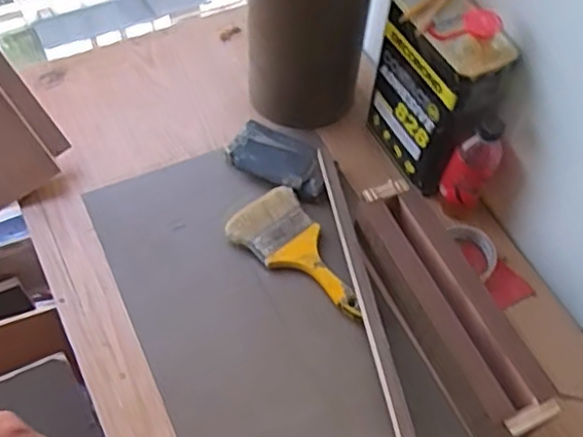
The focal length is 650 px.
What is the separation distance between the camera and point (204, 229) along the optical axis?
2.939ft

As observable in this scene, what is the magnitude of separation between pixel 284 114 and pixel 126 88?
0.26 metres

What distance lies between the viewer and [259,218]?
892mm

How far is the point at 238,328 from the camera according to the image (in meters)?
0.82

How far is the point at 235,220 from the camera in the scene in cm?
89.2

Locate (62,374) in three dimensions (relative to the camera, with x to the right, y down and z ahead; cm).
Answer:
(-44.5, 30.4, 125.2)

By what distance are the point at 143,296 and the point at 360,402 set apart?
30.9 cm

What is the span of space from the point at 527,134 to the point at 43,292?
3.486 feet

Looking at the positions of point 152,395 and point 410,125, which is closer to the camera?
point 152,395

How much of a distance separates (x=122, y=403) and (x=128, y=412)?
0.01 metres

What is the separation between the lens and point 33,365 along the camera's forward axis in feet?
4.06

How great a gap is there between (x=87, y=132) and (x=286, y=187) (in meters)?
0.32

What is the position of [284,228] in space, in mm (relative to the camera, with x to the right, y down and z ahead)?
(-10, 14, 886)

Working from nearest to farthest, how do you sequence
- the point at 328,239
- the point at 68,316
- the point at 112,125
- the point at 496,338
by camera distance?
the point at 496,338 → the point at 68,316 → the point at 328,239 → the point at 112,125

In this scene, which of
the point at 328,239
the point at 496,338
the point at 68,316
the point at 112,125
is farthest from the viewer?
the point at 112,125

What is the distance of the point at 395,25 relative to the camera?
2.646 feet

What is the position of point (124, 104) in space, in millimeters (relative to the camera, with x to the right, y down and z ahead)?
(-263, -180, 1044)

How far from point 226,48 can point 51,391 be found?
0.72 metres

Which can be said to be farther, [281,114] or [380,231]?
[281,114]

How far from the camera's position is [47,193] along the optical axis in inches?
36.40

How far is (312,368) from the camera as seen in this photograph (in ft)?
2.59

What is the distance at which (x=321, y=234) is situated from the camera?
35.92 inches

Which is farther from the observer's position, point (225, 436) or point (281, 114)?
point (281, 114)
